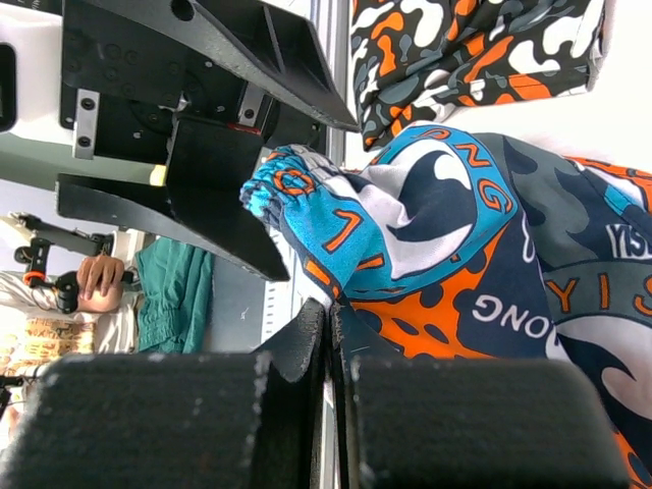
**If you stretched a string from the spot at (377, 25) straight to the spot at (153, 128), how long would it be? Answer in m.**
0.312 meters

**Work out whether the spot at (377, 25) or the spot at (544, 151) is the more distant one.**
the spot at (377, 25)

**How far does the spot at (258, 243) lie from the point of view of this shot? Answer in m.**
0.200 meters

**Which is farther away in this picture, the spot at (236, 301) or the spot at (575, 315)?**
the spot at (236, 301)

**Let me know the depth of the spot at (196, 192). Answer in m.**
0.221 meters

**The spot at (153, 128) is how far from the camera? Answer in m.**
0.216 meters

